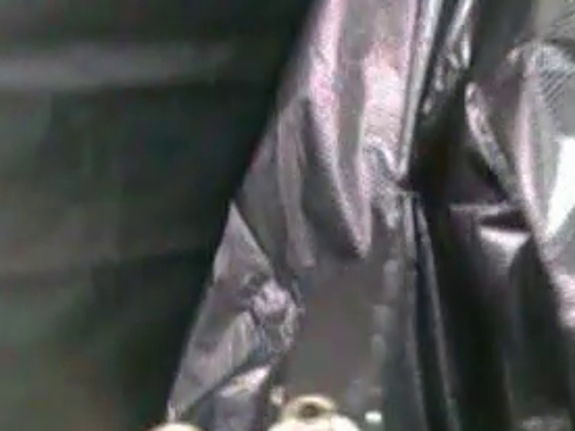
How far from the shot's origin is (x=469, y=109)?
109 mm

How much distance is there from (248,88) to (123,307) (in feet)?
0.127

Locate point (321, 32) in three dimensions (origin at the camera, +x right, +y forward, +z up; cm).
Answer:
(0.6, 12.1, 2.4)

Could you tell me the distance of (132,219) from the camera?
0.132 m

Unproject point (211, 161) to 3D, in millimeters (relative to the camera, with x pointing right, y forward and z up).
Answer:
(-14, 135, 7)

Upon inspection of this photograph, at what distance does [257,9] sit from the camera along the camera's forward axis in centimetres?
12.7

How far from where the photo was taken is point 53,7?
11.2cm

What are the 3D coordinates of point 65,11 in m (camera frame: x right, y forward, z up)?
(-0.033, 0.113, 0.023)

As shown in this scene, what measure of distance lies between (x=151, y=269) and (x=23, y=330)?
0.074 ft

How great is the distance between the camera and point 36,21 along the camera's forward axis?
112 mm

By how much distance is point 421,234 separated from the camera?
115 mm

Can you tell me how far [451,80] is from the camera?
0.114m

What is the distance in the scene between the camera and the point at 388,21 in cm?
11.6

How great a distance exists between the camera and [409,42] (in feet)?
0.377
